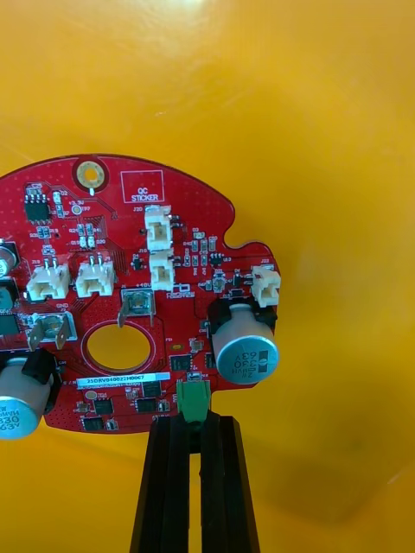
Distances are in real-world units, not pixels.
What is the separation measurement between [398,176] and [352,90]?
0.031 m

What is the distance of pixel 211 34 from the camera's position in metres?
0.092

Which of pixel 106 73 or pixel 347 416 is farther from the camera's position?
pixel 347 416

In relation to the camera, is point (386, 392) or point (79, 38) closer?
point (79, 38)

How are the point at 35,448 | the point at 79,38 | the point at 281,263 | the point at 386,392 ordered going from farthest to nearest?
the point at 35,448, the point at 386,392, the point at 281,263, the point at 79,38

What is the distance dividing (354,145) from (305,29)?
35 millimetres

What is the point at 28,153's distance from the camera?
10.8 cm

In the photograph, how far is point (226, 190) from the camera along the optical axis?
0.111 m

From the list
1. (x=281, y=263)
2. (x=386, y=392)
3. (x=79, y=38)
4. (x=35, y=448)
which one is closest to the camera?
(x=79, y=38)

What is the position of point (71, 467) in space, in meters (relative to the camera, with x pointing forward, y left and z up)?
(0.172, 0.066, -0.102)

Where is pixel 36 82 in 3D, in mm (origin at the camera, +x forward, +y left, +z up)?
(99, 48, 55)

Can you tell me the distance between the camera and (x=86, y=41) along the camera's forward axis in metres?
0.094

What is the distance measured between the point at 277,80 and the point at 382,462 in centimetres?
18.0

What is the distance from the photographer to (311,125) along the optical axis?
0.332ft

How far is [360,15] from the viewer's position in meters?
0.088

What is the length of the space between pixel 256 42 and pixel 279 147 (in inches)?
1.14

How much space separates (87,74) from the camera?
0.098 metres

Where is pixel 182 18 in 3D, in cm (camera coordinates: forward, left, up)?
(9.1, 0.4, 6.7)

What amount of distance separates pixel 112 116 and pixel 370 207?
0.087 meters

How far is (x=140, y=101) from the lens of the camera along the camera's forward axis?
100 mm

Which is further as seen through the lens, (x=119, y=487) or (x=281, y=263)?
(x=119, y=487)

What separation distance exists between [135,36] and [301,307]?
10.4cm

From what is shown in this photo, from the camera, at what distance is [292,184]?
109mm
